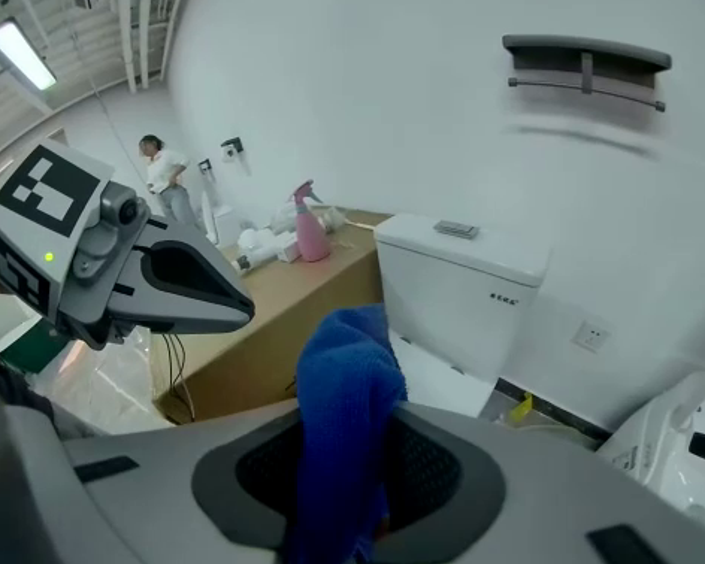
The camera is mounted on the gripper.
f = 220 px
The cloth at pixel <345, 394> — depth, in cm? Maybe 7.6cm.
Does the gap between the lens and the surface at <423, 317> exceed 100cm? No.
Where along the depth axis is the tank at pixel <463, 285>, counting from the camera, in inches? About 16.0in from the camera.
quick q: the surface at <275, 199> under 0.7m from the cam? No.
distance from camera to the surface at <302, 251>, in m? 0.629m, roughly.
